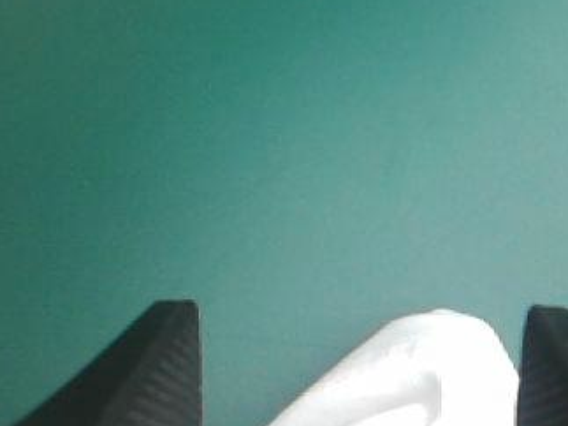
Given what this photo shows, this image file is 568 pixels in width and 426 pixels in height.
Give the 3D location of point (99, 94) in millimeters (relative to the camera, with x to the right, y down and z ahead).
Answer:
(-64, -42, 308)

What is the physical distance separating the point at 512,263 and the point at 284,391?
0.085 metres

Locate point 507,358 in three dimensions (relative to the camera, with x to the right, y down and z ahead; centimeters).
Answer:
(7.2, 4.6, 28.0)

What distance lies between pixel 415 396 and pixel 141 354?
0.621 feet

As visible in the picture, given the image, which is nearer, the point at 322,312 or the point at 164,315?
the point at 164,315

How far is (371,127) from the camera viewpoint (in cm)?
29.8

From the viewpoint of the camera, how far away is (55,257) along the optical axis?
0.296 meters

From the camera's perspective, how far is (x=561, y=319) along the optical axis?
0.369ft

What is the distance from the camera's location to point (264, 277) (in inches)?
11.41

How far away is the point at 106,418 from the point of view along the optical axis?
0.090m

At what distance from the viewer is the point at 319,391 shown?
28.2 centimetres

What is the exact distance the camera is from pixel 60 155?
0.304 metres

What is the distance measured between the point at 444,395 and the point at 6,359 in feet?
0.457

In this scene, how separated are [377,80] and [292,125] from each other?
0.112 feet

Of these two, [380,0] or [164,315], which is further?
[380,0]

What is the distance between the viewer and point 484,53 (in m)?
0.301

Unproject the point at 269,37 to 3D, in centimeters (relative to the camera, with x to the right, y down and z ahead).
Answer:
(-0.5, -6.3, 30.8)

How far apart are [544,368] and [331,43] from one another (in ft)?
0.704

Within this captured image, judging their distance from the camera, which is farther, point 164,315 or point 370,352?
point 370,352

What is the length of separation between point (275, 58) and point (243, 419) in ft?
0.399

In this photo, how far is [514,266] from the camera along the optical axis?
28.4cm
